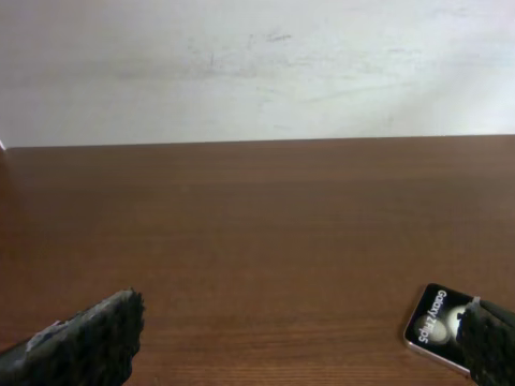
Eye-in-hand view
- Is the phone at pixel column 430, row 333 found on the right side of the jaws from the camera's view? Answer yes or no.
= yes
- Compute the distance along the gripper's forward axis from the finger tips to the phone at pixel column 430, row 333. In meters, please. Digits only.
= 0.123
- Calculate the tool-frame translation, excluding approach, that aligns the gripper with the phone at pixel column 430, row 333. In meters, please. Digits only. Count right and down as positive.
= 0.096, 0.144
